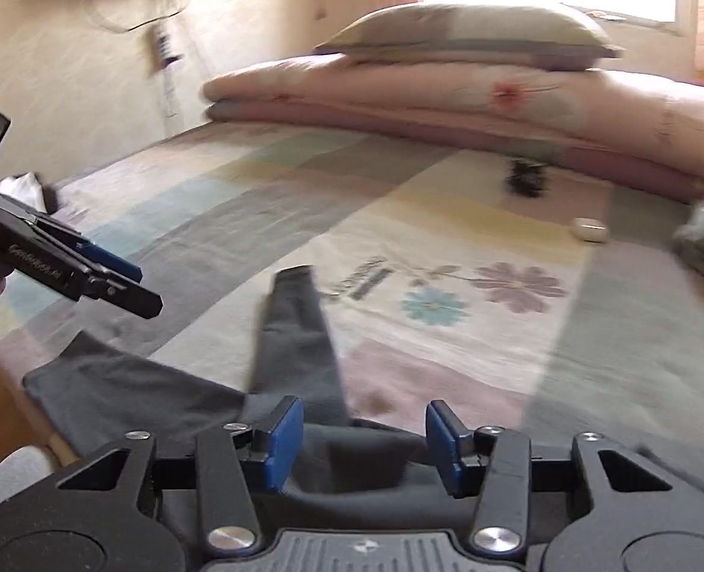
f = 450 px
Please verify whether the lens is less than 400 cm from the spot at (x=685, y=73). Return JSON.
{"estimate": true}
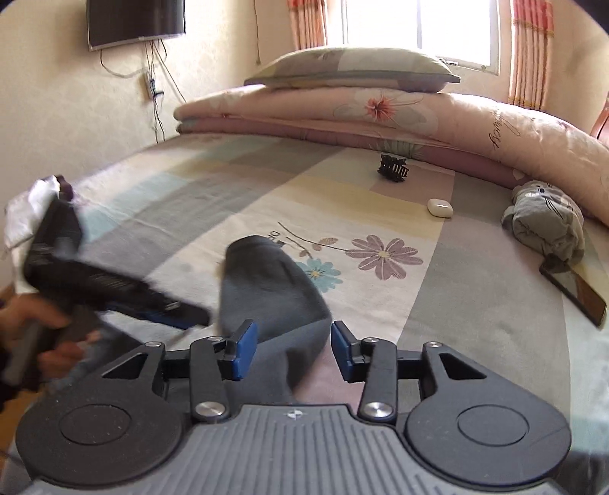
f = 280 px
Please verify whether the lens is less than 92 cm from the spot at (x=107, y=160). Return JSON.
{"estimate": false}
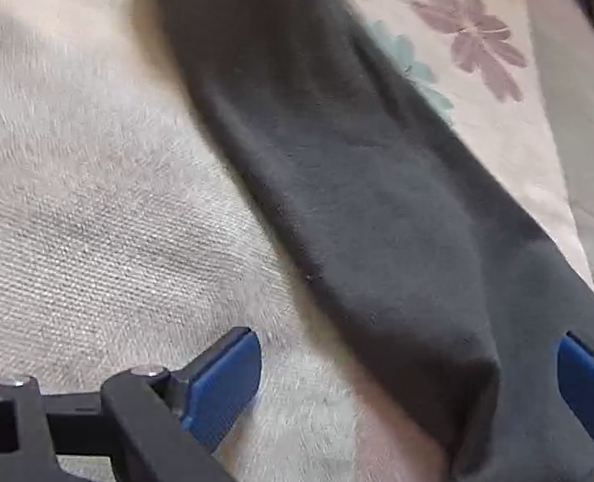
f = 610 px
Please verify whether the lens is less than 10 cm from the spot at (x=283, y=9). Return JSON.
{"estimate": false}
